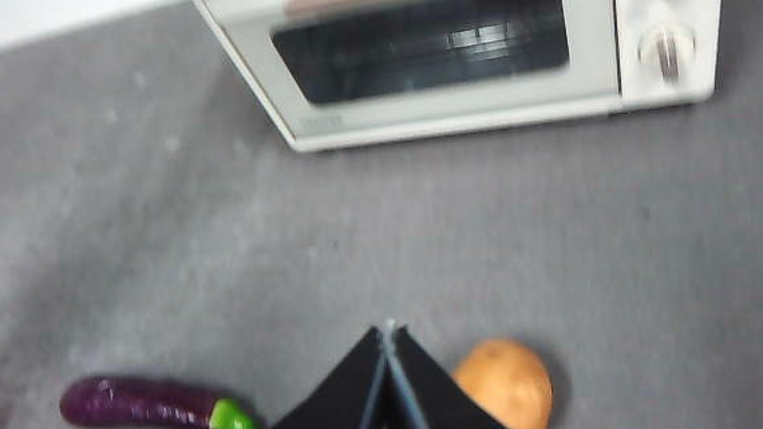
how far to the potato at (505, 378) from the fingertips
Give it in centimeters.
23.4

